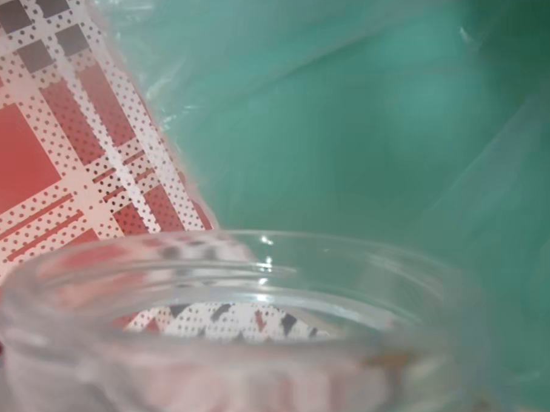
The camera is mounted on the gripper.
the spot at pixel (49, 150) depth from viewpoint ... 34.4 cm
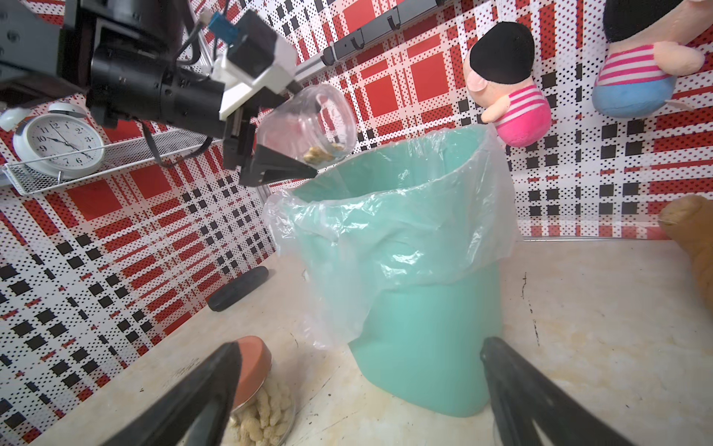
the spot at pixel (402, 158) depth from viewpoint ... 38.9 cm
